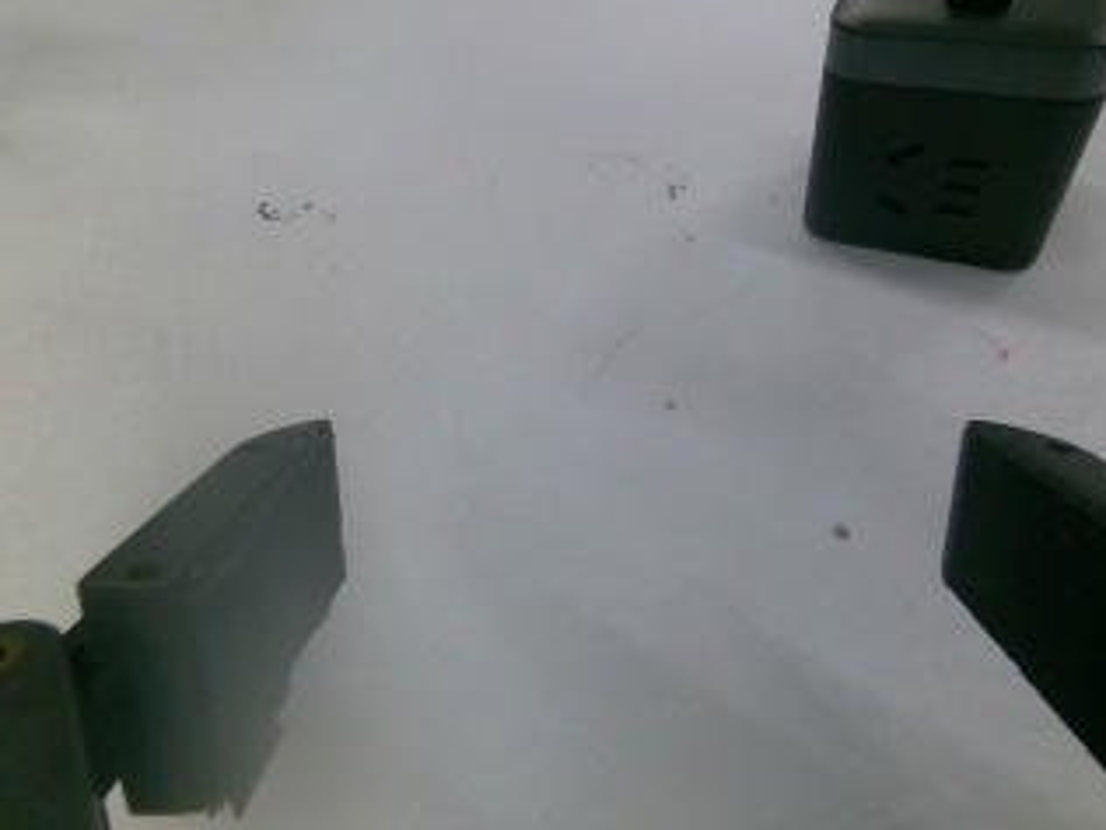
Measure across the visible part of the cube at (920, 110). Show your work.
Actual span ≈ 5.6 cm
Edges: (822, 97), (1089, 134)
Apparent span = √((1089 - 822)² + (134 - 97)²) = 270 px
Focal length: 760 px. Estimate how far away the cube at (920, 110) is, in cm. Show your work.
Depth = focal length · actual span / apparent span = 760 · 5.6 / 270 = 15.8 cm
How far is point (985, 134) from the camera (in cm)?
16.9
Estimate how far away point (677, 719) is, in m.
0.126
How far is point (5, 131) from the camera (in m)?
0.309
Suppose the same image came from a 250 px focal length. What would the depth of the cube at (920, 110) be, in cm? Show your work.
Depth = focal length · actual span / apparent span = 250 · 5.6 / 270 = 5.2 cm
